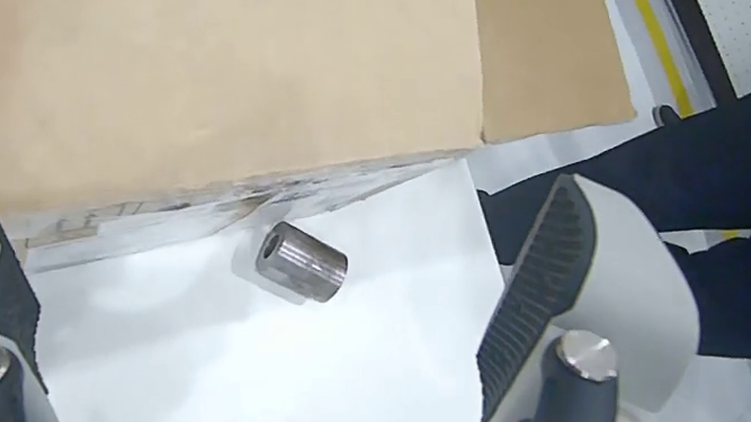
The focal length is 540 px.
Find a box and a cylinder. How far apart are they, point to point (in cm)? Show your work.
Box: at (178, 17), depth ~ 18.9 cm
Cylinder: at (302, 266), depth ~ 33.9 cm
Difference across the image ~ 12.5 cm
Depth difference = 33.9 - 18.9 = 15.0 cm
Straight-line distance = sqrt(difference across the image**2 + depth difference**2) = sqrt(12.5**2 + 15.0**2) = 19.5 cm
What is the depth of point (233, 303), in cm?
34.5
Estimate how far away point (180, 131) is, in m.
0.188
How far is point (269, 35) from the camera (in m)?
0.206
